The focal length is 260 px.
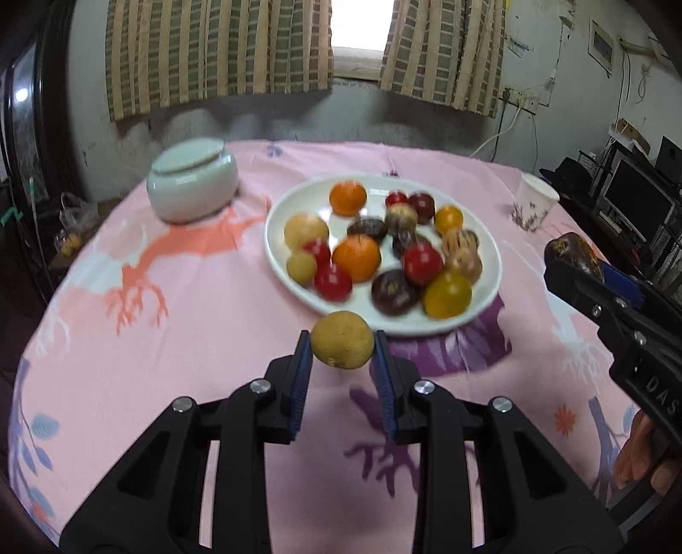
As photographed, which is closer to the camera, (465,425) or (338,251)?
(465,425)

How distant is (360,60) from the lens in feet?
2.401

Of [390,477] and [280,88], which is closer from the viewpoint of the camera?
[390,477]

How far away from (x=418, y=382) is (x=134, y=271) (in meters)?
0.304

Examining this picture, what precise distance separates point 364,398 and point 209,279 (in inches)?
7.07

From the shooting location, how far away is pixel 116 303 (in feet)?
0.644

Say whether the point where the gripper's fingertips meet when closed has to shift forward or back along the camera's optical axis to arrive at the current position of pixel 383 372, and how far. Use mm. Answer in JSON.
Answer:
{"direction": "back", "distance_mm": 39}

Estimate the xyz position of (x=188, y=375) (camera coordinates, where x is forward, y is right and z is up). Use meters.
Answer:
(0.166, -0.117, -0.081)

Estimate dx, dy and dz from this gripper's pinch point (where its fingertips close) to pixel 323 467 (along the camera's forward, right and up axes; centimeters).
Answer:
(0.3, -1.1, -9.2)

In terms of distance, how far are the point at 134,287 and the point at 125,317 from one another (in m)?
0.040

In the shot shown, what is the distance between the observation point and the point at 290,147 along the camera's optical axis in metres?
0.468

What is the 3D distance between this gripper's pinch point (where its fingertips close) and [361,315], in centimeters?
8.7

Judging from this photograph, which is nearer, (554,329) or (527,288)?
(554,329)

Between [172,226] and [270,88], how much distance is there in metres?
0.630

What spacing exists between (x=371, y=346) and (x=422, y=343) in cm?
11.3

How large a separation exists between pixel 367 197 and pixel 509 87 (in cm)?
102.6

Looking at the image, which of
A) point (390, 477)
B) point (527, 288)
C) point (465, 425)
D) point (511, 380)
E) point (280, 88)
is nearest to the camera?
point (465, 425)

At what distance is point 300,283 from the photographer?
20.8 cm

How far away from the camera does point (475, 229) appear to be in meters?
0.293

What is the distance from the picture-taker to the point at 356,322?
4.44 inches

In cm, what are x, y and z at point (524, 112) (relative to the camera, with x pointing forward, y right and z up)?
(80.1, 82.8, 71.2)

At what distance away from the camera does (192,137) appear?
2.730ft

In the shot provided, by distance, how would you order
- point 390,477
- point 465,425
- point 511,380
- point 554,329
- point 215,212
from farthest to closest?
point 215,212, point 554,329, point 511,380, point 390,477, point 465,425

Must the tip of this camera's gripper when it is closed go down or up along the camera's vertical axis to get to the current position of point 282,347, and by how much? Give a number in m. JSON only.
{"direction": "down", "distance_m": 0.025}

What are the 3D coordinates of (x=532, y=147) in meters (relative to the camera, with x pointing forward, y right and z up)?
(0.905, 0.917, 0.590)

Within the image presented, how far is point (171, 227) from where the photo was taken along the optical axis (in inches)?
11.63

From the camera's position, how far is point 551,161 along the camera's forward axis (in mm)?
936
